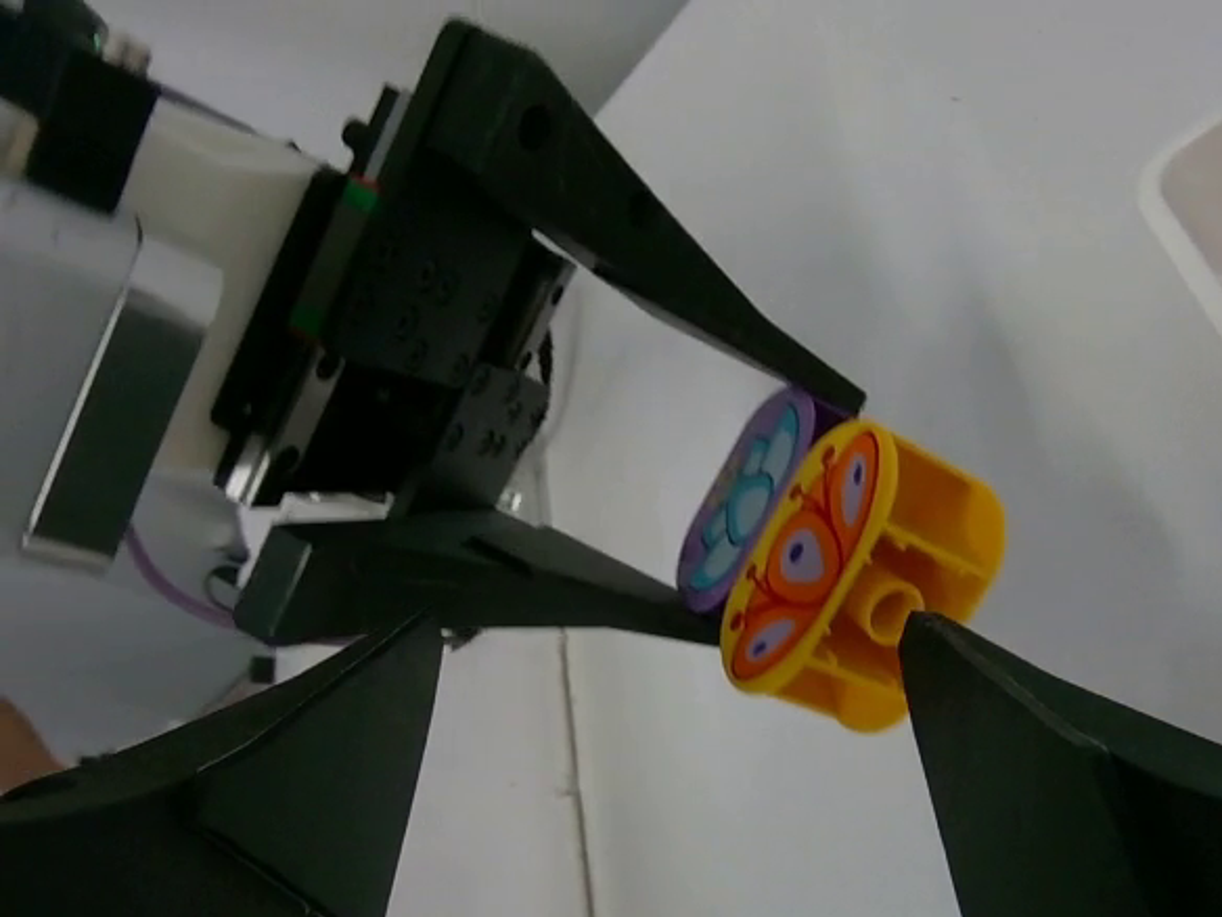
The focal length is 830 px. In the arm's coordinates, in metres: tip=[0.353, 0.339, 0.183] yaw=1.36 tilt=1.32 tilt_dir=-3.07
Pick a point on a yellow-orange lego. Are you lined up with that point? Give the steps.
Yellow-orange lego: at (869, 576)
Spot straight below the gripper: (669, 632)
Offset right in the picture: about 0.021 m
Offset up in the picture: about 0.013 m
Picture right, in the arm's axes = (cos(yaw), sin(yaw)) = (cos(1.36), sin(1.36)) = (0.209, 0.978)
Picture up, in the arm's axes = (-sin(yaw), cos(yaw)) = (-0.978, 0.209)
Move = offset right * picture right + offset up * picture up = 0.021 * (0.209, 0.978) + 0.013 * (-0.978, 0.209) = (-0.008, 0.023) m
Goal = tip + move = (0.353, 0.339) + (-0.008, 0.023) = (0.345, 0.362) m
Distance to move = sqrt((-0.008)^2 + 0.023^2) = 0.024 m
Lined up (within 0.02 m)? 0.024 >= 0.02, so no
